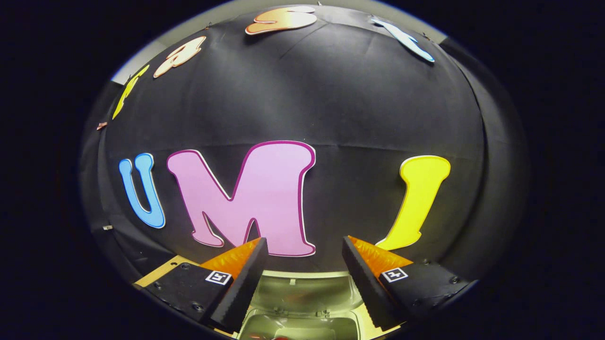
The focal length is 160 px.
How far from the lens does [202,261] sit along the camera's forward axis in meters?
0.39

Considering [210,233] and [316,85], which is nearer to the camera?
[316,85]

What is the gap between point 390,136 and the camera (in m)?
0.23

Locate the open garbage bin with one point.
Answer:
(302, 311)

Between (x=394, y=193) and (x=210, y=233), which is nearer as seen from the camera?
(x=394, y=193)

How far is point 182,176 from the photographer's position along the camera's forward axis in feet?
0.88

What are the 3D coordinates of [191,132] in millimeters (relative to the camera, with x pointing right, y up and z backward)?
(-234, 102, -244)

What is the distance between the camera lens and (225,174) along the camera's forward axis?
264 millimetres

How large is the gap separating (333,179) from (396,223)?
0.647 feet

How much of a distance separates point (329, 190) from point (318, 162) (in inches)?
2.32

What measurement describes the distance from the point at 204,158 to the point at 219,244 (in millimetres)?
260

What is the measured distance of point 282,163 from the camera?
252mm

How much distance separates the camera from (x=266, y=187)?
26.5 cm

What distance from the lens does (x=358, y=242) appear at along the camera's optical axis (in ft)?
0.40

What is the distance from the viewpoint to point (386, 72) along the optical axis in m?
0.20

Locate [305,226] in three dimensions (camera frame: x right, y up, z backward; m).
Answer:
(0.005, -0.119, -0.290)

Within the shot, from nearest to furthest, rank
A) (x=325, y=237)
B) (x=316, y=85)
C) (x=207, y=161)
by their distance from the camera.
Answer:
(x=316, y=85)
(x=207, y=161)
(x=325, y=237)

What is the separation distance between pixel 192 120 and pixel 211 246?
1.238 feet
